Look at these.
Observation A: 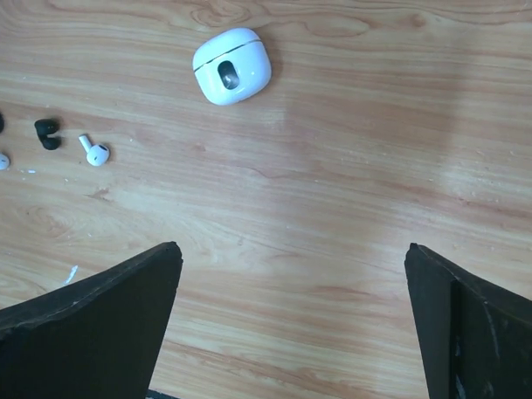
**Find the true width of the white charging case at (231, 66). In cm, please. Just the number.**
5.2

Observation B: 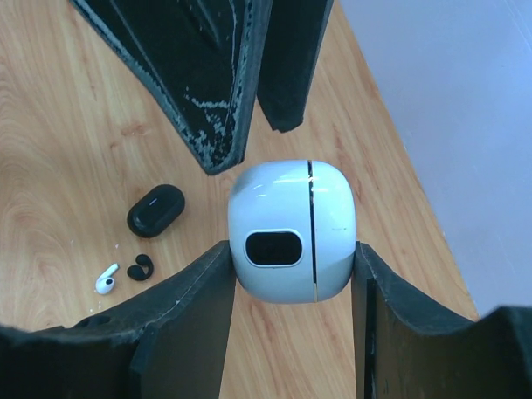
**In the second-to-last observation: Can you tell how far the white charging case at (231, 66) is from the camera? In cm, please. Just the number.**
25.5

